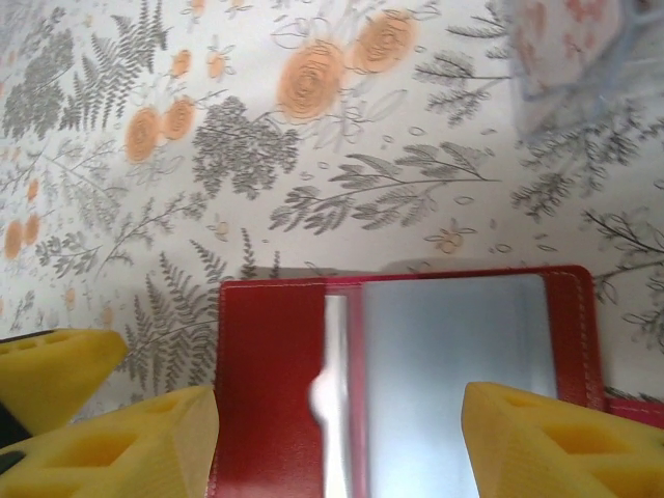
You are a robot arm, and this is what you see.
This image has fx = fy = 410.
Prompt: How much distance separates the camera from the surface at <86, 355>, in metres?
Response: approx. 0.206 m

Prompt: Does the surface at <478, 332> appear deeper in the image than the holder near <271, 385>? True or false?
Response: false

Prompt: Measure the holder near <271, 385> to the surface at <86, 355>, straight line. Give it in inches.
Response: approx. 4.0 in

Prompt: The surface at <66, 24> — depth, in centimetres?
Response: approx. 38.0 cm

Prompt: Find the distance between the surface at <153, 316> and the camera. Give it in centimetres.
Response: approx. 25.4 cm

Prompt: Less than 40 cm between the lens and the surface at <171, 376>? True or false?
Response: true

